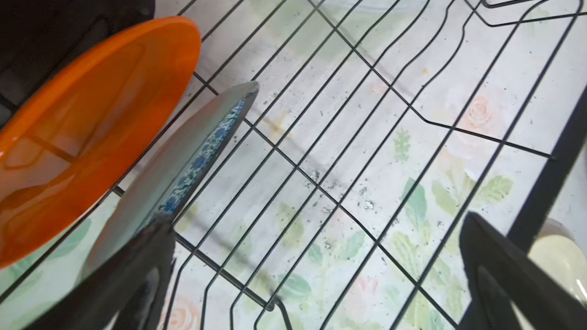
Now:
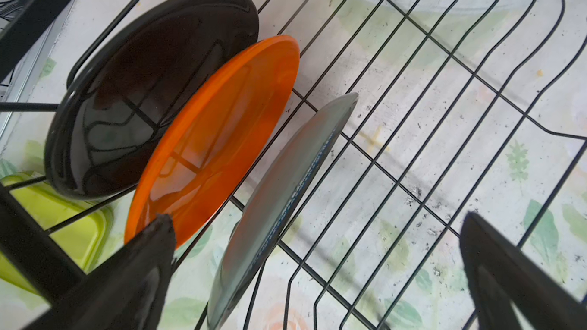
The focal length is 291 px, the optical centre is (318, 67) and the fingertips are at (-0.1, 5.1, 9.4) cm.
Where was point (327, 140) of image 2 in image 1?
[229, 126]
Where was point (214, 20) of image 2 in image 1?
out of view
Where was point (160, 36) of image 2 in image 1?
[20, 1]
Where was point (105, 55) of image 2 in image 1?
out of view
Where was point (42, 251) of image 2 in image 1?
out of view
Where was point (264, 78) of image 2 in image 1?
[160, 59]
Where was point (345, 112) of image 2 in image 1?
[245, 96]
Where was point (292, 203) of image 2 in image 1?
[188, 190]
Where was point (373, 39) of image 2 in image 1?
[283, 27]
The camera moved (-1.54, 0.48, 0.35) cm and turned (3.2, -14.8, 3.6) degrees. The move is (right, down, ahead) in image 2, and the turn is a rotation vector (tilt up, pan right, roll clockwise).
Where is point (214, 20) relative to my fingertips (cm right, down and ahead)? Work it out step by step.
Same point in image 1: out of view, so can't triangulate
Depth ~ 17.5 cm
Right of the camera ~ -6.3 cm
Down from the camera ~ -2.6 cm
Offset = (right, down, depth) - fingertips = (-6.3, -2.6, 17.5) - (-0.1, 5.1, 9.4) = (-6.2, -7.7, 8.1) cm
Would closing now pinch that exact spot? no
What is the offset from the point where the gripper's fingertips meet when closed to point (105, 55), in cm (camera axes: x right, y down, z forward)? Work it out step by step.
Same point in image 1: out of view, so can't triangulate
Depth ~ 13.3 cm
Right of the camera = (x - centre x) * depth / focal length = (105 - 318) * 13.3 / 291 = -9.7 cm
Down from the camera = (y - centre y) * depth / focal length = (55 - 67) * 13.3 / 291 = -0.5 cm
Offset = (right, down, depth) - fingertips = (-9.7, -0.5, 13.3) - (-0.1, 5.1, 9.4) = (-9.6, -5.6, 3.9) cm
Would closing now pinch that exact spot? no
